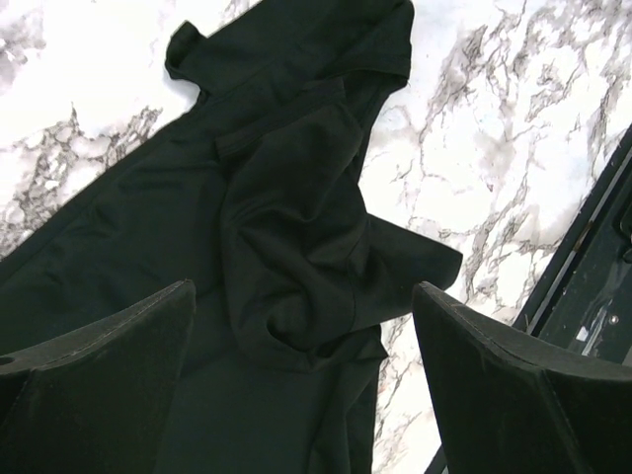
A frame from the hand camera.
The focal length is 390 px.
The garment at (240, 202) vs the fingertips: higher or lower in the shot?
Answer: higher
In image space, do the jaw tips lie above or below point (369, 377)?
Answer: above
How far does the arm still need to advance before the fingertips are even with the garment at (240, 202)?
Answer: approximately 10.9 cm
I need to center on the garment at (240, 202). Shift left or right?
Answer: left
